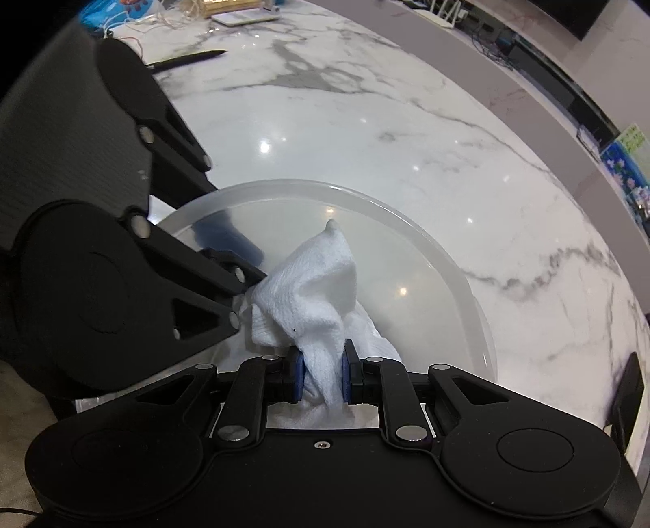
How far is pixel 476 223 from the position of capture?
0.254 metres

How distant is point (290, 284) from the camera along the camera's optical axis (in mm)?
117

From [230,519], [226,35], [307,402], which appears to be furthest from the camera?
[226,35]

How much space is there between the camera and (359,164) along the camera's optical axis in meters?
0.246

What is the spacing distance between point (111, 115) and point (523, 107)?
142.3 centimetres

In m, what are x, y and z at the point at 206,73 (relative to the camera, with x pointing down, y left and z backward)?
(-0.221, 0.129, -0.264)

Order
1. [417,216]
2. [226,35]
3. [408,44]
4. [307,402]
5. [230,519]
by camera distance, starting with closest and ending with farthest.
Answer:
[230,519], [307,402], [417,216], [226,35], [408,44]

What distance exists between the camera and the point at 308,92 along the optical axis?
279mm

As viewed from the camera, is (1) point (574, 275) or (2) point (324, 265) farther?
(1) point (574, 275)

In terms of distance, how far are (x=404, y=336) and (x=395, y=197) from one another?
0.117 m

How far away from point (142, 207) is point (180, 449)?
63 mm

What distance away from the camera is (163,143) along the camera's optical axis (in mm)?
95

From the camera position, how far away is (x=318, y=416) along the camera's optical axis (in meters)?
0.112

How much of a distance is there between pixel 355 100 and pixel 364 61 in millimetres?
124

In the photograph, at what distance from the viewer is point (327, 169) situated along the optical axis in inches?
9.24

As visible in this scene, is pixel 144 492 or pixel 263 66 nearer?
pixel 144 492

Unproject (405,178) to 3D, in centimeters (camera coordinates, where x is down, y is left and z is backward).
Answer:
(-8.4, -7.3, -25.3)

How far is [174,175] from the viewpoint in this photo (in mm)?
105

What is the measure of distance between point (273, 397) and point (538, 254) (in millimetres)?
304

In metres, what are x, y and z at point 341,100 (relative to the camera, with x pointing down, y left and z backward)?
(-0.183, -0.019, -0.285)

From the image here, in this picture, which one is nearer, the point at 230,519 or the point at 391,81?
the point at 230,519

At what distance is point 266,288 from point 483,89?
4.646 ft

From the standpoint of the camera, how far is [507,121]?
103.4 cm
